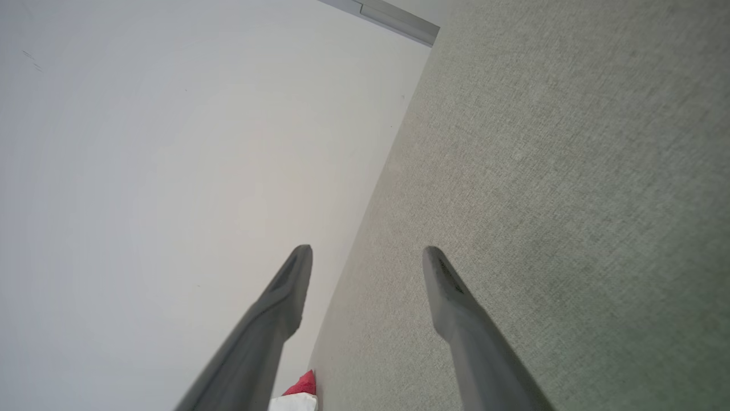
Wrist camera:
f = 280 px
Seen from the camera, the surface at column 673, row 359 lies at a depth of 0.087 m.
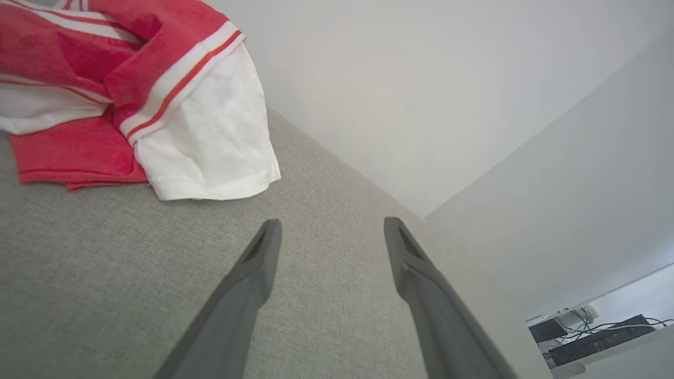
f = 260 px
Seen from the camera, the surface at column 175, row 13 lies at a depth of 0.159 m.
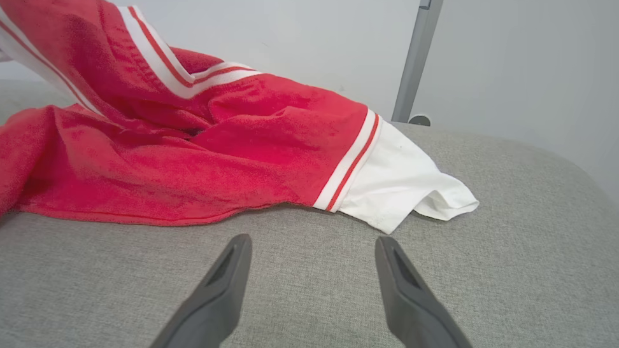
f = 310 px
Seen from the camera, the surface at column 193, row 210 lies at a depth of 0.231 m.
